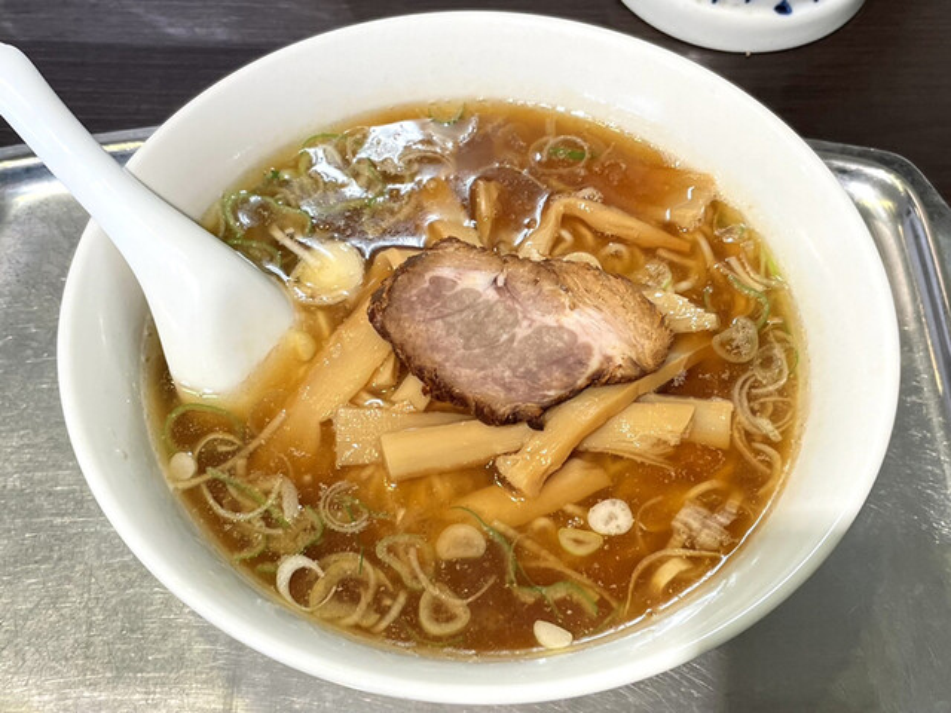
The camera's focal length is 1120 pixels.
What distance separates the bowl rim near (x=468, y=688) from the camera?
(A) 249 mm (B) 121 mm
A
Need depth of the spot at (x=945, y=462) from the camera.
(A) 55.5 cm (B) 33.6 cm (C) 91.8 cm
B
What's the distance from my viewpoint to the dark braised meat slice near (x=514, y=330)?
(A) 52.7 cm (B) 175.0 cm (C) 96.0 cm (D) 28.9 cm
D
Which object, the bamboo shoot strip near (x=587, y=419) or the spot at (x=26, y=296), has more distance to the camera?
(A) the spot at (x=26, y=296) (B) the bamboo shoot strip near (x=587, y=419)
A
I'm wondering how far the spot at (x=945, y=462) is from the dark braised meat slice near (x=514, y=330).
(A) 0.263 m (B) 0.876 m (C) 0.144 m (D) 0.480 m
C
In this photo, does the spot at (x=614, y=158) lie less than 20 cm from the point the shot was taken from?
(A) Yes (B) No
B
